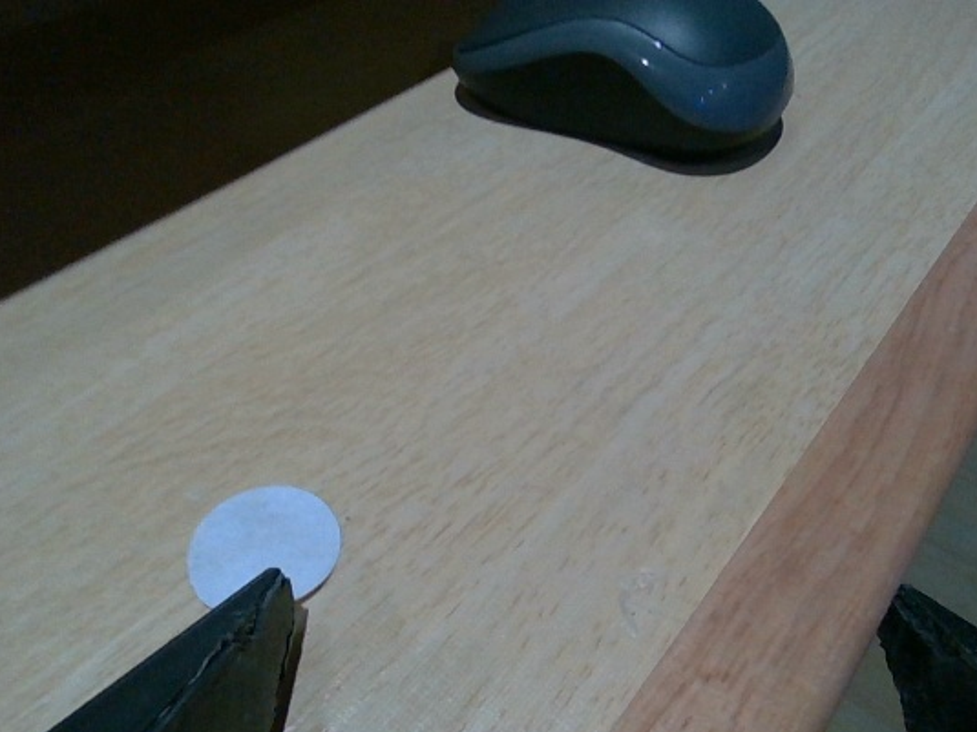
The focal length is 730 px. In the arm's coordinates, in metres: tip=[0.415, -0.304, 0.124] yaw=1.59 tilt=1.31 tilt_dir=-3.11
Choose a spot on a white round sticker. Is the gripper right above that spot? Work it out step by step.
White round sticker: pixel (265, 544)
Spot straight below the gripper: (578, 634)
Error right in the picture ≈ -0.050 m
Error up in the picture ≈ 0.014 m
Picture right, in the arm's axes = (cos(yaw), sin(yaw)) = (cos(1.59), sin(1.59)) = (-0.019, 1.000)
Picture up, in the arm's axes = (-sin(yaw), cos(yaw)) = (-1.000, -0.019)
Move = error right × picture right + error up × picture up = -0.050 × (-0.019, 1.000) + 0.014 × (-1.000, -0.019) = (-0.013, -0.050) m
New position = tip + move = (0.415, -0.304) + (-0.013, -0.050) = (0.402, -0.354) m
Length of the move = √((-0.013)² + (-0.050)²) = 0.052 m
Lined up (within 0.02 m)? 0.052 ≥ 0.02, so no
